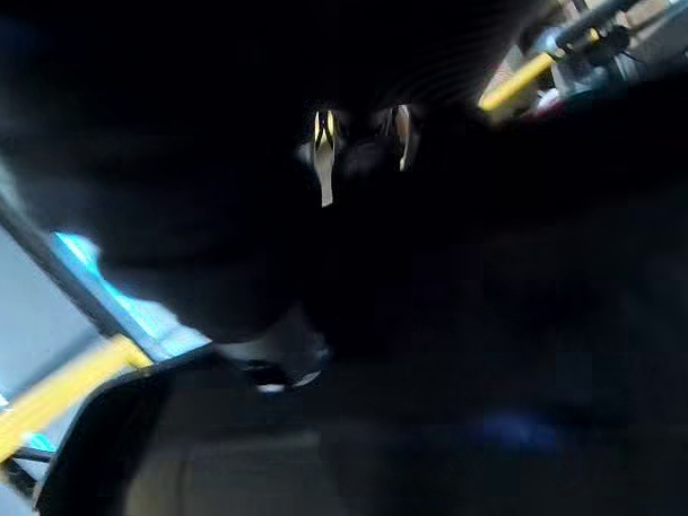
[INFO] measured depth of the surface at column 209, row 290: 7.3 centimeters
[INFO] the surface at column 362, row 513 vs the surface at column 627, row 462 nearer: the surface at column 627, row 462
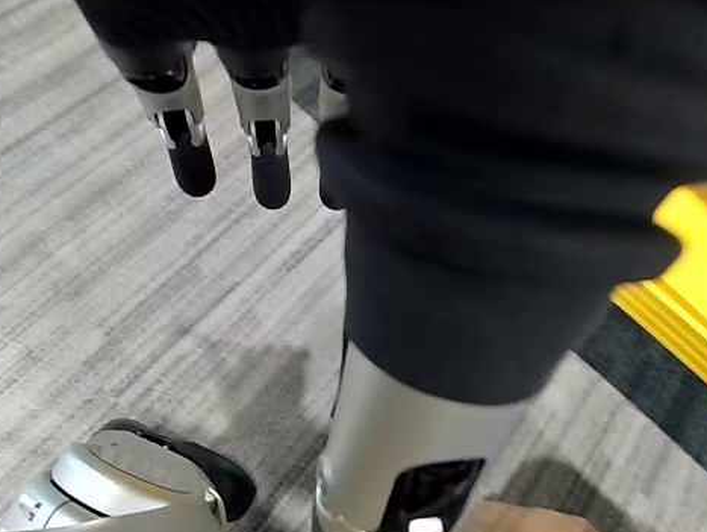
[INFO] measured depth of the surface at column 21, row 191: 55.7 centimeters
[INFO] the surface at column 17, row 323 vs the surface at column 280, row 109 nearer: the surface at column 280, row 109
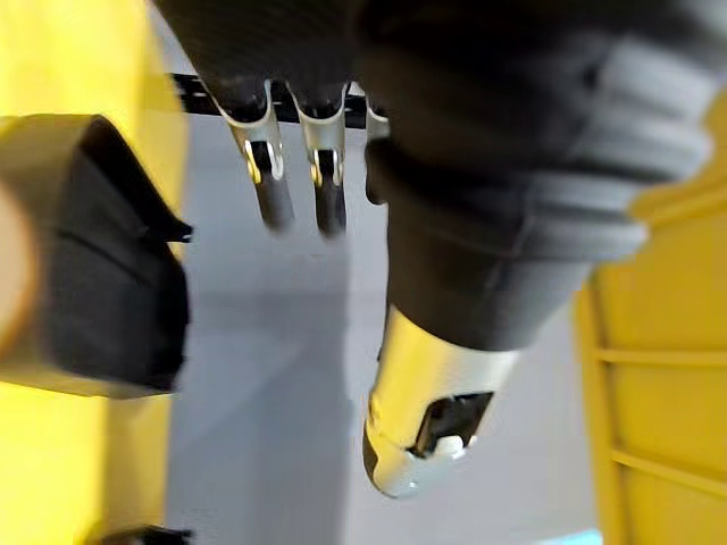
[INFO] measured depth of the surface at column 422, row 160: 6.4 centimeters
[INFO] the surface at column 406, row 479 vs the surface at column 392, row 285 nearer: the surface at column 392, row 285
